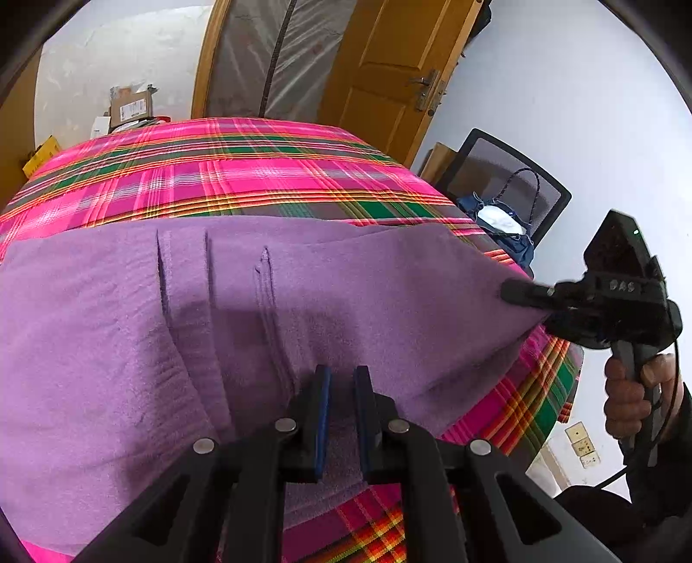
Q1. Which is nearer to the camera, would you say: the surface at (508, 282) or the surface at (543, 256)?
A: the surface at (508, 282)
B: the surface at (543, 256)
A1. A

Q2. Which is nearer to the camera, would you say: the blue bag at (502, 225) or the surface at (464, 152)?
A: the surface at (464, 152)
B: the blue bag at (502, 225)
A2. B

Q3. Which is nearer to the camera, would you say: the purple fleece garment at (303, 312) or the pink plaid cloth at (242, 173)?
A: the purple fleece garment
B: the pink plaid cloth
A3. A

Q4. Which is nearer to the camera, would you say: the wooden door at (389, 78) or the surface at (306, 448)?
A: the wooden door at (389, 78)
B: the surface at (306, 448)
A4. B

Q5. Which is nearer to the camera, would you say: the surface at (280, 189) or the surface at (150, 289)?
A: the surface at (150, 289)
B: the surface at (280, 189)
A5. A

Q6. Kindly provide the distance between the purple fleece garment at (303, 312) and the wooden door at (389, 78).
A: 101.6 in
B: 22.1 in
C: 47.4 in
A6. C

Q7. How far away does the surface at (396, 177) sit from the point where this was shot?
A: 15.9 in
B: 47.0 in
C: 27.3 in
A7. A

